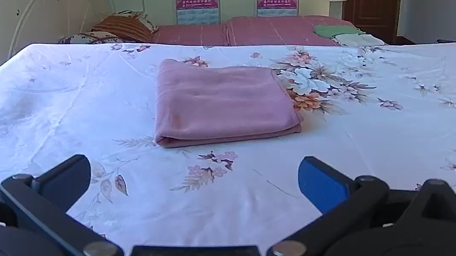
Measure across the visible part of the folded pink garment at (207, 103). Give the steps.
Physical size ≈ 23.1 cm
Edge pixels: (156, 103), (293, 103)
Size in pixels = 293 − 156 = 137 px
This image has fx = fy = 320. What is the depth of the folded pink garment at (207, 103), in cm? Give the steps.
Distance from the camera = focal length × physical size ÷ size in pixels = 320 × 23.1 ÷ 137 = 54.0 cm
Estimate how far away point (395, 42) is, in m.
3.180
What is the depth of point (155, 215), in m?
0.345
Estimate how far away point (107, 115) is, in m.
0.561
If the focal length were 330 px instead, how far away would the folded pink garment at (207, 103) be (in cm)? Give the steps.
Distance from the camera = focal length × physical size ÷ size in pixels = 330 × 23.1 ÷ 137 = 55.6 cm
